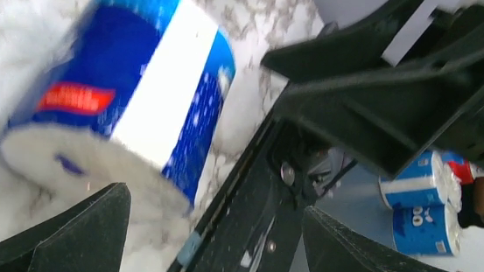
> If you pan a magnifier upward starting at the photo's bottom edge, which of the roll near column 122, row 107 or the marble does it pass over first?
The roll.
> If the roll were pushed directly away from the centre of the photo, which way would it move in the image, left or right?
Left.
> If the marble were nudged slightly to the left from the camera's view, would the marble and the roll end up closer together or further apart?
Further apart.
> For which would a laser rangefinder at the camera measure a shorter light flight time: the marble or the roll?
The roll.
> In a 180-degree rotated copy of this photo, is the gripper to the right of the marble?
No.
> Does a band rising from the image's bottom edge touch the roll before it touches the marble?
Yes.
